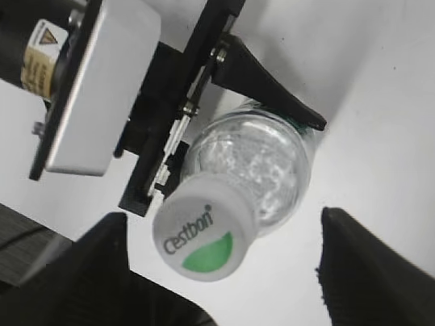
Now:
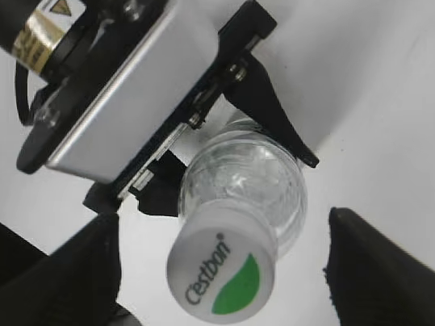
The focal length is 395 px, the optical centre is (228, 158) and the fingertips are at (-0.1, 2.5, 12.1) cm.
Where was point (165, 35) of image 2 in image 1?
[102, 32]
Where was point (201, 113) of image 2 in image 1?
[193, 101]
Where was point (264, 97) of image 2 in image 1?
[246, 70]
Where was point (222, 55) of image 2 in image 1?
[201, 43]
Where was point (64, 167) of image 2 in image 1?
[59, 168]
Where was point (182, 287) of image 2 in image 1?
[163, 238]
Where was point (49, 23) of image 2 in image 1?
[42, 54]
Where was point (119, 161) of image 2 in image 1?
[102, 152]
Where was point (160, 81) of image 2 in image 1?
[114, 73]
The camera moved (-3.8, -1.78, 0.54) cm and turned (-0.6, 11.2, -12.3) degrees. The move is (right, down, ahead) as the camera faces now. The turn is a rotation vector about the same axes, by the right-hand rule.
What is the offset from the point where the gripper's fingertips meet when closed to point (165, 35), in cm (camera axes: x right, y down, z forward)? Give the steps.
Same point in image 1: (102, 32)
Lens distortion: small
With the camera's turn undone = (102, 32) rotated by (0.6, -11.2, 12.3) degrees = (44, -18)
Disparity in x = 44 − 165 = -121 px
Pixels from centre = 44 − 228 = -184 px
Depth = (focal length × move right − pixels from centre × move ahead) / disparity = (395 × (-3.8) − (-184) × 0.54) / (-121) = (-1501 − (-99.36)) / (-121) = -1401.64 / (-121) = 11.6 cm
Right of the camera = (x − centre x) × depth / focal length = (165 − 228) × 11.6 / 395 = -1.9 cm
Down from the camera = (y − centre y) × depth / focal length = (35 − 158) × 11.6 / 395 = -3.6 cm
Offset = (right, down, depth) − fingertips = (-1.9, -3.6, 11.6) − (-0.1, 2.5, 12.1) = (-1.8, -6.1, -0.5) cm
Would closing now pinch that exact spot? no
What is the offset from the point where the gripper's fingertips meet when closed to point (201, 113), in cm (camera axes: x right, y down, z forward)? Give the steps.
Same point in image 1: (193, 101)
Lens distortion: small
With the camera's turn undone = (193, 101) rotated by (0.6, -11.2, 12.3) degrees = (127, 80)
Disparity in x = 127 − 201 = -74 px
Pixels from centre = 127 − 228 = -101 px
Depth = (focal length × move right − pixels from centre × move ahead) / disparity = (395 × (-3.8) − (-101) × 0.54) / (-74) = (-1501 − (-54.54)) / (-74) = -1446.46 / (-74) = 19.5 cm
Right of the camera = (x − centre x) × depth / focal length = (201 − 228) × 19.5 / 395 = -1.3 cm
Down from the camera = (y − centre y) × depth / focal length = (113 − 158) × 19.5 / 395 = -2.2 cm
Offset = (right, down, depth) − fingertips = (-1.3, -2.2, 19.5) − (-0.1, 2.5, 12.1) = (-1.2, -4.7, 7.4) cm
Would closing now pinch that exact spot? no
